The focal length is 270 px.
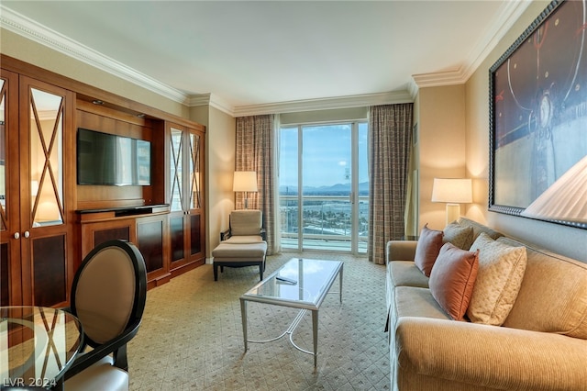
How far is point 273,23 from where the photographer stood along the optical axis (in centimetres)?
244

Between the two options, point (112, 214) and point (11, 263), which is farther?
point (112, 214)

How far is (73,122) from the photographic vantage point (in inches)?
104

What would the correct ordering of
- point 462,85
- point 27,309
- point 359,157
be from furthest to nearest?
point 359,157
point 462,85
point 27,309

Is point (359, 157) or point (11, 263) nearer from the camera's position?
point (11, 263)

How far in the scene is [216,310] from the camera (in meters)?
2.74

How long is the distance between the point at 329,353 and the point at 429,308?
83 cm

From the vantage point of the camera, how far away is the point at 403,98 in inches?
166

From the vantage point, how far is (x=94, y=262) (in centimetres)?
143

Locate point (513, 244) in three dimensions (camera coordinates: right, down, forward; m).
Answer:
(1.30, 0.29, 1.60)

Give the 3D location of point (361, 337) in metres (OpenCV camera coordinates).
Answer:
(0.56, 1.17, 2.23)

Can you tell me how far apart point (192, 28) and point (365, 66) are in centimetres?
199

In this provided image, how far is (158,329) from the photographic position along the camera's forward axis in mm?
2381

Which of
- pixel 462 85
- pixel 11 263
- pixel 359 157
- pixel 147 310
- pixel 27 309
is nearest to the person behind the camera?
pixel 27 309

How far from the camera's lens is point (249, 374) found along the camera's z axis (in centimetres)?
180

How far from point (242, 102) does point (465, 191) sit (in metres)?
3.65

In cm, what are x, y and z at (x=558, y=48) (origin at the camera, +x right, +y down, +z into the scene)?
(155, -86, 158)

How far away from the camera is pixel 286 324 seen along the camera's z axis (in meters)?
2.46

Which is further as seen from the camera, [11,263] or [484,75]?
[484,75]

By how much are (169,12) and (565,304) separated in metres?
3.15

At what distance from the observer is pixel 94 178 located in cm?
296

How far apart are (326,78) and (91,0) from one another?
2569mm

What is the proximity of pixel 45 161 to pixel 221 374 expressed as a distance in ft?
7.76
